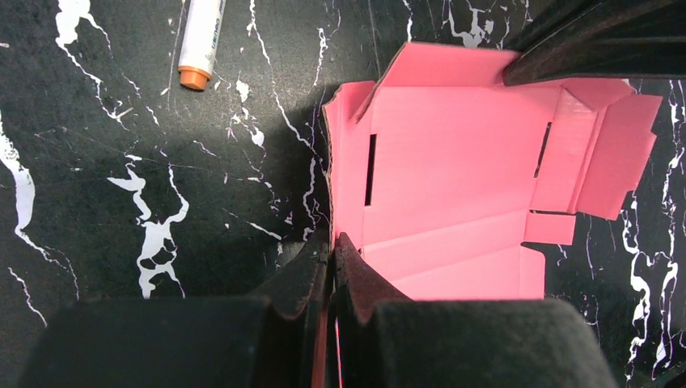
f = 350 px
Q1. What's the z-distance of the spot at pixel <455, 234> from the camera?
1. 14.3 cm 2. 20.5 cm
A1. 2

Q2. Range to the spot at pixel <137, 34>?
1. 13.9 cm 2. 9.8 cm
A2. 1

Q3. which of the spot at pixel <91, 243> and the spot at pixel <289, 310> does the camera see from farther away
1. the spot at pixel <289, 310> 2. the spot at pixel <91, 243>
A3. 2

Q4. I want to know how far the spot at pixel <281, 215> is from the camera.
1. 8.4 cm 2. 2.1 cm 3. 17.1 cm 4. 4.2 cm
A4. 3

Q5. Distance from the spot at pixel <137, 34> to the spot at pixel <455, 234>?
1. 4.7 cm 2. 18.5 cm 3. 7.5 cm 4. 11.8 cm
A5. 2

